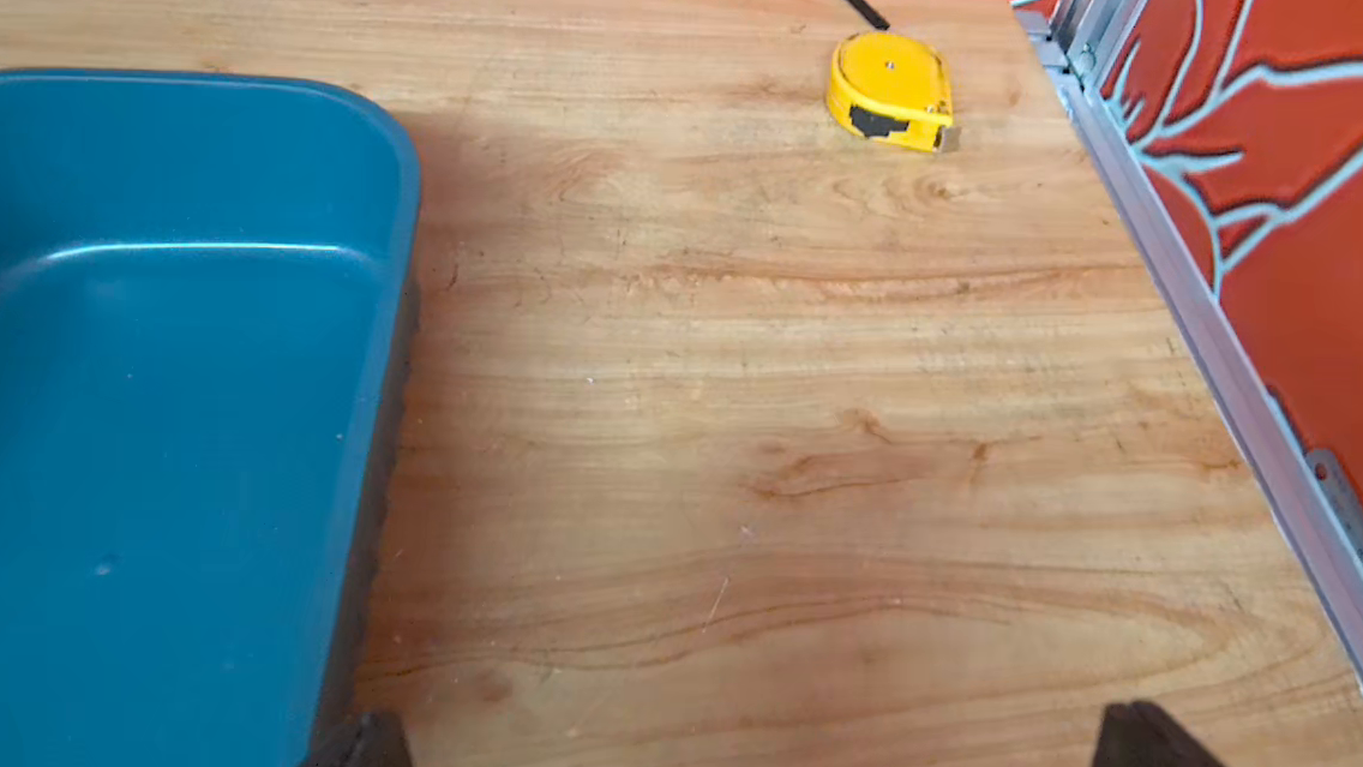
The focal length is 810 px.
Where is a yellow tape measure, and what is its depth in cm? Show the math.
Pixel: (892, 85)
Opposite edges: (830, 62), (944, 65)
Apparent span = √((944 - 830)² + (65 - 62)²) = 114 px
Actual span ≈ 5.6 cm
Depth = focal length × actual span / apparent span = 810 × 5.6 / 114 = 39.8 cm
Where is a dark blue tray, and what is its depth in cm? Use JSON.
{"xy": [12, 371], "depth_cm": 25.0}
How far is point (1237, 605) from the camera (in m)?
0.264
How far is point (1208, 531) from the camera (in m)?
0.279
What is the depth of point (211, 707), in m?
0.204
